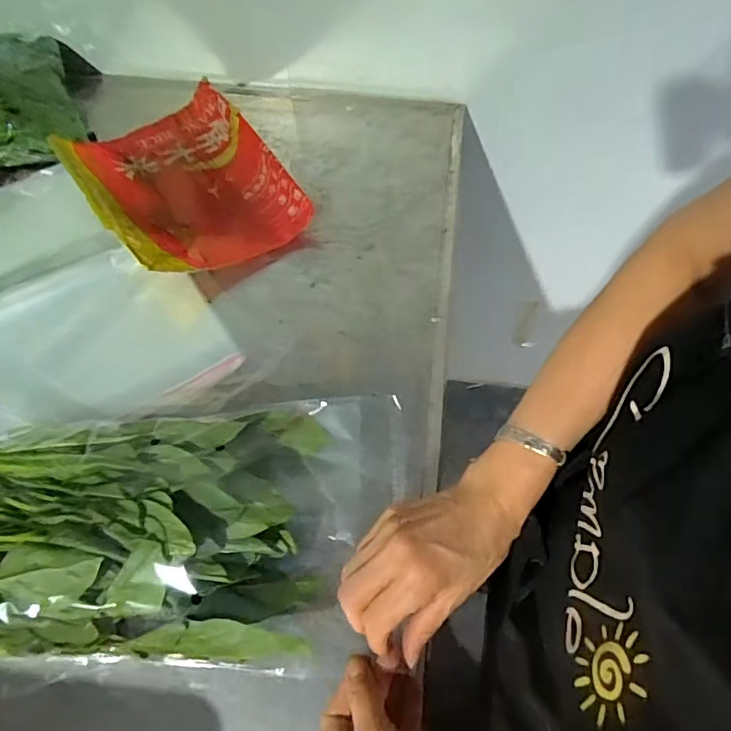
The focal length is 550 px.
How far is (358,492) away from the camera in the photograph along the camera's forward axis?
481 millimetres

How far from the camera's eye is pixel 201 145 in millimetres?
721

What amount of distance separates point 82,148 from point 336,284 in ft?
1.19

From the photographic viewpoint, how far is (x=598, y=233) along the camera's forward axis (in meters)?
0.94

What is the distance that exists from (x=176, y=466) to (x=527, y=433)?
0.26 meters

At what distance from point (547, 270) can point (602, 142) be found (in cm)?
26.3

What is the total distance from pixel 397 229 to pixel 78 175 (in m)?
0.36

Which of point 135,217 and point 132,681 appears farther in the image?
point 135,217

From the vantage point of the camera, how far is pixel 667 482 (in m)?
0.21

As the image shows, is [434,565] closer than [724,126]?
Yes

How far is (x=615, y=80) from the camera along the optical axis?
0.71 metres

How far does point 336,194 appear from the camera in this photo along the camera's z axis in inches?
26.76

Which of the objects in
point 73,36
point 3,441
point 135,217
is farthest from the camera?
point 73,36

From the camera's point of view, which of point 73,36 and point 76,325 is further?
point 73,36

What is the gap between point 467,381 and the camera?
146.8cm

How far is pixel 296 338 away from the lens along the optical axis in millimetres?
574

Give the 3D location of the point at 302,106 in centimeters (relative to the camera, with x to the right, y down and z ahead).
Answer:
(-8.8, -36.2, 77.3)

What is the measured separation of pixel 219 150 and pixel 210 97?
0.07 meters

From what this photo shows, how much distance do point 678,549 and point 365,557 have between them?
209 mm

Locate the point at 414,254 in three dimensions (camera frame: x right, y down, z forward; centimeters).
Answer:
(5.7, -12.9, 63.8)

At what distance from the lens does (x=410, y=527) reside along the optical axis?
0.36 metres

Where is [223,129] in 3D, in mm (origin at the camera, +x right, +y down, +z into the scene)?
(-185, -308, 719)

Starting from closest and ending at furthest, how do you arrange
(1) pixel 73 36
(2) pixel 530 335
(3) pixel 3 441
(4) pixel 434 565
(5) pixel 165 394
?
(4) pixel 434 565 < (3) pixel 3 441 < (5) pixel 165 394 < (1) pixel 73 36 < (2) pixel 530 335
